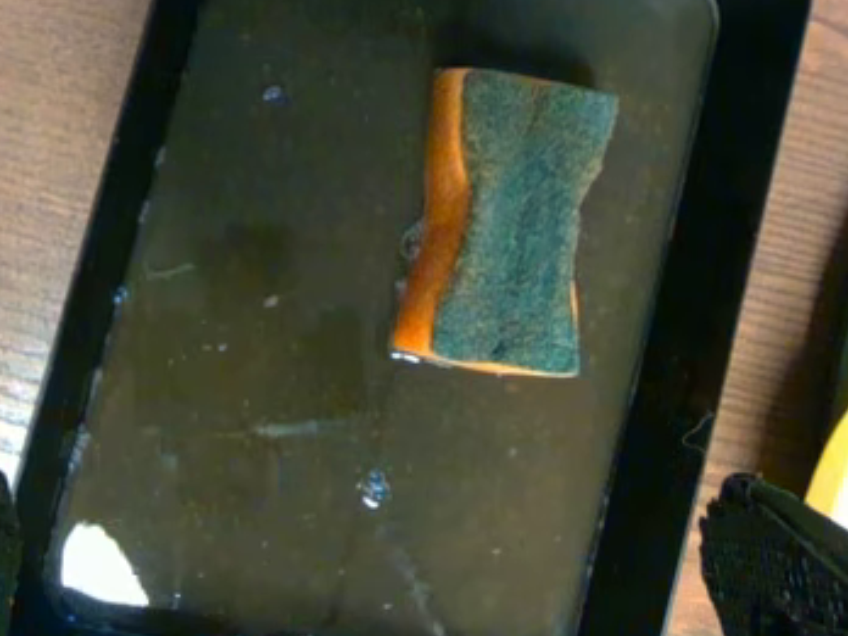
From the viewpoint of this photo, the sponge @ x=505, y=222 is 23.2 cm away.
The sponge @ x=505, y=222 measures 4.7 cm across.
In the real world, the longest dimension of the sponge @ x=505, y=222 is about 8.9 cm.
